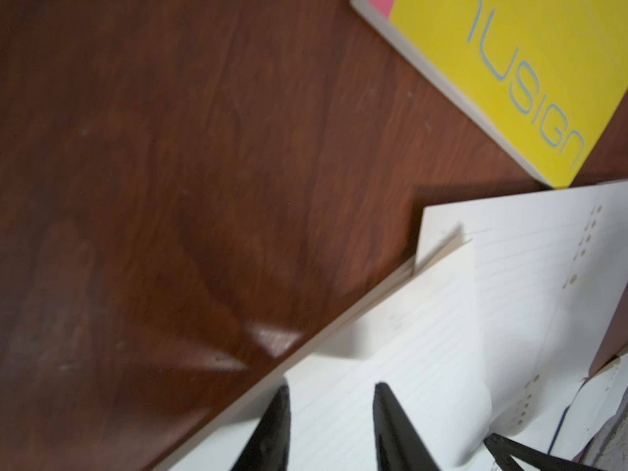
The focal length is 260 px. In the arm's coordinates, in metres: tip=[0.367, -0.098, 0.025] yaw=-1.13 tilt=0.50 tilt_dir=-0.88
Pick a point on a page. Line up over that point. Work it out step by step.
Page: pixel (412, 346)
Where the gripper would land: (325, 372)
Error right in the picture ≈ 0.044 m
Error up in the picture ≈ -0.005 m (measured in the arm's xy plane; from this camera angle, the point appears above the landing spot)
Picture right, in the arm's axes = (cos(yaw), sin(yaw)) = (cos(-1.13), sin(-1.13)) = (0.427, -0.904)
Picture up, in the arm's axes = (-sin(yaw), cos(yaw)) = (0.904, 0.427)
Move = error right × picture right + error up × picture up = 0.044 × (0.427, -0.904) + (-0.005) × (0.904, 0.427) = (0.014, -0.042) m
Target = tip + move = (0.367, -0.098) + (0.014, -0.042) = (0.381, -0.140) m
Distance to move = √(0.014² + (-0.042)²) = 0.044 m
Already lined up (within 0.02 m)? 0.044 ≥ 0.02, so no
